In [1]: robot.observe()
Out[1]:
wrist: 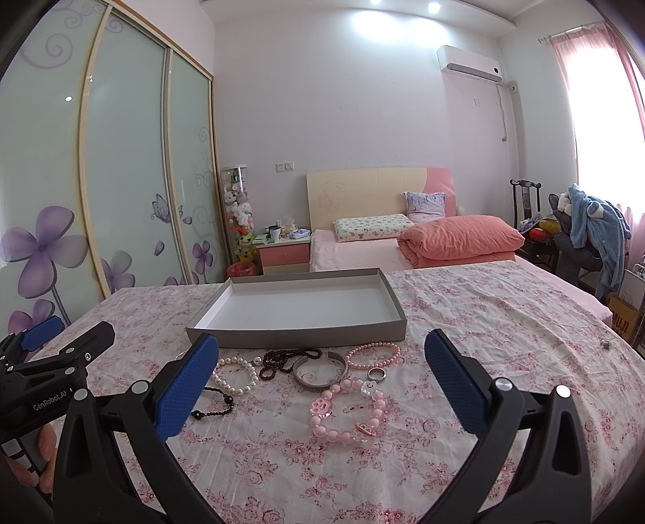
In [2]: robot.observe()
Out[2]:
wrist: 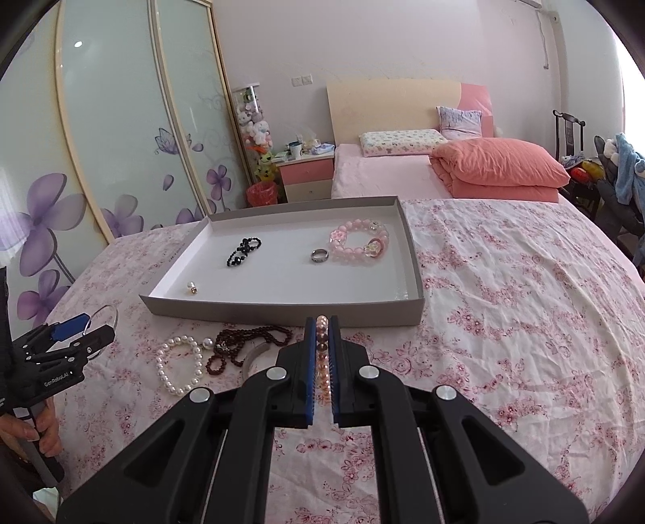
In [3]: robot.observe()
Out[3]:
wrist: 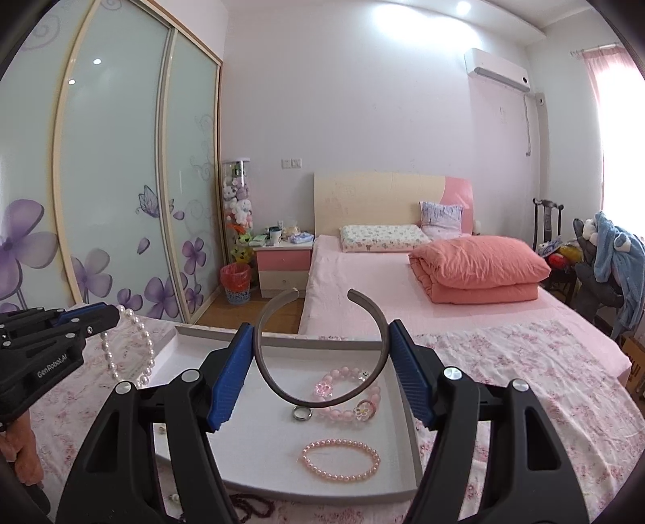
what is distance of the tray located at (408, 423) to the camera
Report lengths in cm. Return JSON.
{"answer_cm": 19.2}
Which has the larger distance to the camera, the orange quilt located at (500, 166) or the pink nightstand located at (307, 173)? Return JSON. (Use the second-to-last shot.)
{"answer": "pink nightstand"}
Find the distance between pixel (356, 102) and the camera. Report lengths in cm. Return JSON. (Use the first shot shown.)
{"answer_cm": 205.3}
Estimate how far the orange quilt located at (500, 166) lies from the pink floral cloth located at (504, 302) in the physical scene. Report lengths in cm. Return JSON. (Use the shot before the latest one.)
{"answer_cm": 99.5}
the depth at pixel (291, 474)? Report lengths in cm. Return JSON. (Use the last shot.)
{"answer_cm": 16.2}
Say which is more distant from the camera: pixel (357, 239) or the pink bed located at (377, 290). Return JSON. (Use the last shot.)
{"answer": "pixel (357, 239)"}
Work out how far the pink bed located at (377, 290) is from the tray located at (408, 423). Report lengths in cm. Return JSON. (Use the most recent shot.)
{"answer_cm": 103.5}
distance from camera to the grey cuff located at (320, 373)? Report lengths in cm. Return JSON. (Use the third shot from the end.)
{"answer_cm": 28.3}
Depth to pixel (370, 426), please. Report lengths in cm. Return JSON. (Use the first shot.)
{"answer_cm": 19.3}
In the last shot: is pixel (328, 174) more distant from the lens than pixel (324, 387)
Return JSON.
{"answer": true}
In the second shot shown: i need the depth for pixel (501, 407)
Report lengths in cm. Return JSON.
{"answer_cm": 12.6}
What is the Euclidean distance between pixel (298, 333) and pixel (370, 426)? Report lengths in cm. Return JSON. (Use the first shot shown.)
{"answer_cm": 16.1}
